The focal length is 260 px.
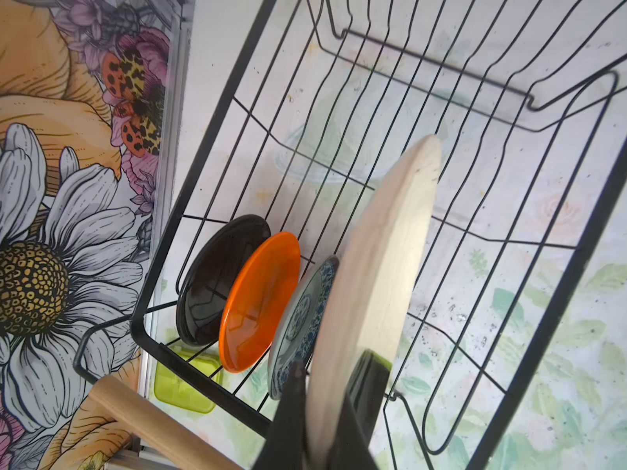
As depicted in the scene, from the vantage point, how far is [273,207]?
385mm

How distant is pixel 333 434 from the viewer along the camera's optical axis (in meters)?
0.067

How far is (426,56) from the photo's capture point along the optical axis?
13.47 inches

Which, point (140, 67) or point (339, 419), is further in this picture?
point (140, 67)

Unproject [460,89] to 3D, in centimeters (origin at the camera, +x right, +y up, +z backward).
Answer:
(18.9, 17.6, -33.4)

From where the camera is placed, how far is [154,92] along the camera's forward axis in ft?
1.485

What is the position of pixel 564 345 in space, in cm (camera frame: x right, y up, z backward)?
(30.0, -12.3, -31.9)

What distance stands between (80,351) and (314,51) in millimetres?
498

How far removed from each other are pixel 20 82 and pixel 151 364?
0.399 meters

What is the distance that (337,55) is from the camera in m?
0.365

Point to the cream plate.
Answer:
(379, 261)

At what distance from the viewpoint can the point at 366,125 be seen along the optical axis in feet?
1.169

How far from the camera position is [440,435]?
13.45 inches

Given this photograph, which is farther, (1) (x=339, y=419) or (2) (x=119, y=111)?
(2) (x=119, y=111)

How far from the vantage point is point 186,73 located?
0.421 metres

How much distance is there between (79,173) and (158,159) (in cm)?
13.9

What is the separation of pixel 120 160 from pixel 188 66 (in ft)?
0.576

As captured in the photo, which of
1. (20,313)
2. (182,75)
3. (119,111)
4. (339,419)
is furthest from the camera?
(182,75)
